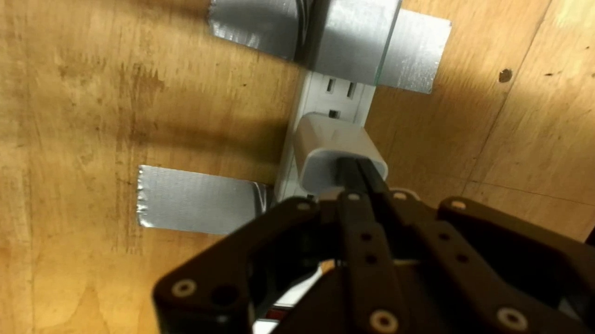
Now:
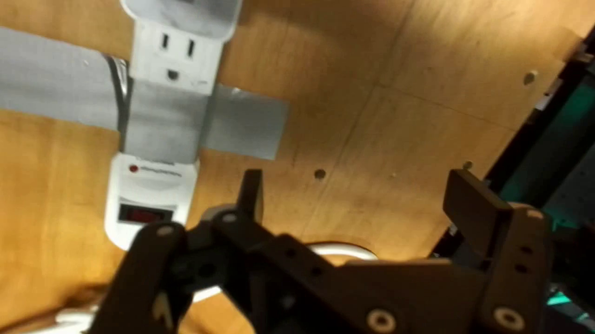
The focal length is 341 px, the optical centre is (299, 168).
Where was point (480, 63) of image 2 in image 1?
[563, 153]
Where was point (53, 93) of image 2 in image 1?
[206, 215]
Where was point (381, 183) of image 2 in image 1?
hidden
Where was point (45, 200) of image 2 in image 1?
hidden
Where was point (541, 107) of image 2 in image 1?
out of view
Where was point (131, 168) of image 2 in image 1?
hidden
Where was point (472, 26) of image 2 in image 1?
[553, 125]
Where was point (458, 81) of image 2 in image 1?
[544, 171]
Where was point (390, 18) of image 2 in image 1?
[480, 128]
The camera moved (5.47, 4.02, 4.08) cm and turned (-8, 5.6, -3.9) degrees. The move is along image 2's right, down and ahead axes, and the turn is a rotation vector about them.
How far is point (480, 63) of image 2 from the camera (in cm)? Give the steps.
Match in image 1: (563, 153)
Lens distortion: small
Corrected for the turn = (563, 153) rotated by (8, -5.6, 3.9) degrees = (518, 123)
Shift in y = 123 - 63 = 60 px
Pixels from centre = 123 - 168 = -45 px
Depth = (focal length · move down - pixels from centre · move ahead) / shift = (341 · 4.02 - (-45) · 4.08) / 60 = (1370.82 - (-183.6)) / 60 = 1554.42 / 60 = 25.9 cm
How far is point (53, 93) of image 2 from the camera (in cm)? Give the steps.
Match in image 1: (206, 215)
Lens distortion: small
Corrected for the turn = (206, 215) rotated by (8, -5.6, 3.9) degrees = (169, 160)
Shift in x = 169 - 53 = 116 px
Pixels from centre = 169 - 299 = -130 px
Depth = (focal length · move right - pixels from centre · move ahead) / shift = (341 · 5.47 - (-130) · 4.08) / 116 = (1865.27 - (-530.4)) / 116 = 2395.67 / 116 = 20.7 cm
